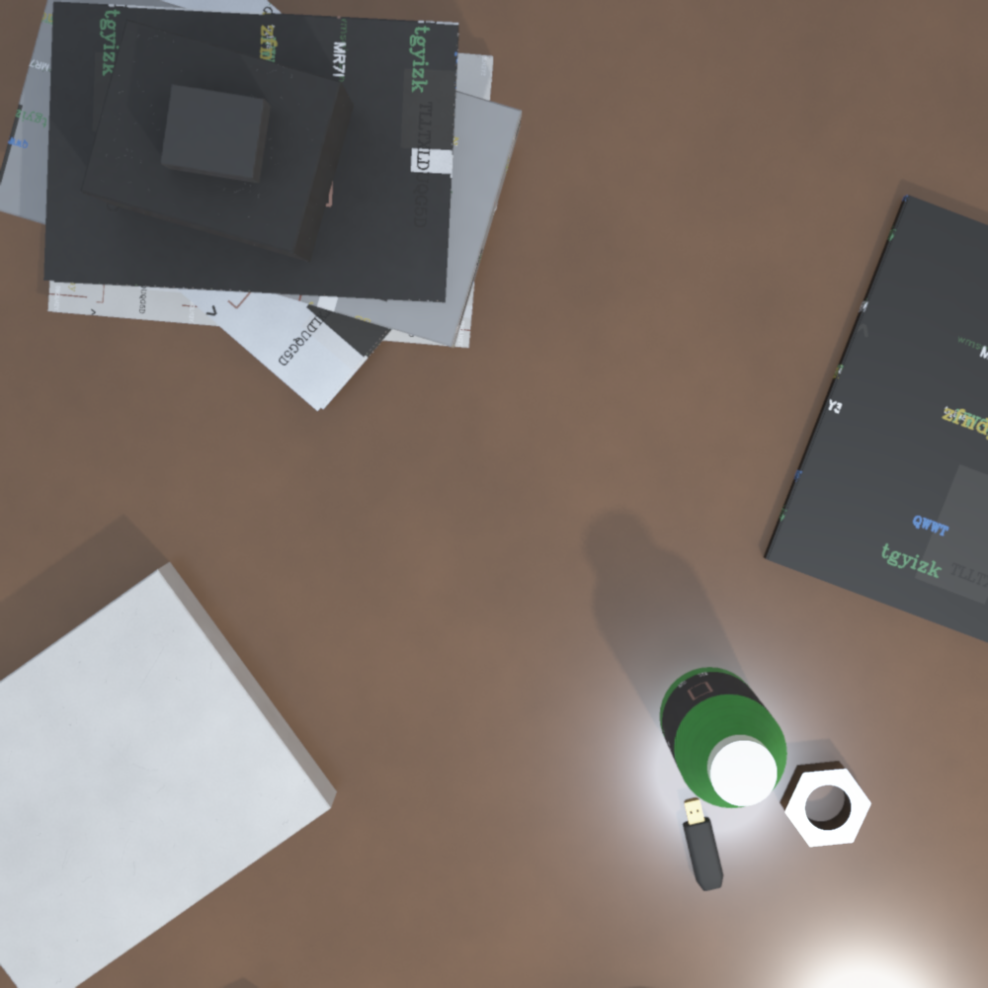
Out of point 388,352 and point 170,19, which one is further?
point 388,352

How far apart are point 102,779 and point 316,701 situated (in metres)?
0.116

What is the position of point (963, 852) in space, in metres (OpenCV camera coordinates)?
(0.249, 0.190, 0.955)

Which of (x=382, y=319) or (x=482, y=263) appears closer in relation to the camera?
(x=382, y=319)

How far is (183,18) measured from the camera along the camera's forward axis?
0.802m

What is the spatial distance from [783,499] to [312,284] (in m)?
0.284

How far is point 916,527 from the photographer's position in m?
0.932

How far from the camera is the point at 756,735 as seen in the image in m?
0.837

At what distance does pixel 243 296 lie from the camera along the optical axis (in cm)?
89.1

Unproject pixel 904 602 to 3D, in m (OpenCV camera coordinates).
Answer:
(0.213, 0.056, 0.935)

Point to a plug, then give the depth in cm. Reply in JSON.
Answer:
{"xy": [702, 847], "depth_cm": 94.3}

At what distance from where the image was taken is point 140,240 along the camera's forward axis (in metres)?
0.809

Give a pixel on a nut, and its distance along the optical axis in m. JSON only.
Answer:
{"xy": [834, 826], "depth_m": 0.939}

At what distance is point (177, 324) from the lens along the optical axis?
93.4 centimetres

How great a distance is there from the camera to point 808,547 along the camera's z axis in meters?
0.933

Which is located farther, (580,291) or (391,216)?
(580,291)

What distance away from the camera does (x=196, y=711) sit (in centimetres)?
91.3

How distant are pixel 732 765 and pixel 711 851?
0.462 feet

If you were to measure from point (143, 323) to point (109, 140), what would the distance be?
0.679 feet
